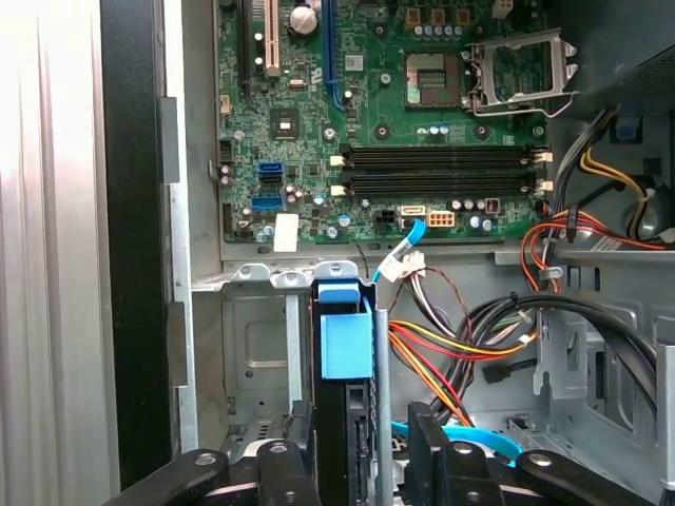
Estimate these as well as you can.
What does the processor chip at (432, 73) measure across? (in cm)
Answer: Looks like 3.9 centimeters.
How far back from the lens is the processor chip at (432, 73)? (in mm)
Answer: Its depth is about 307 millimeters.
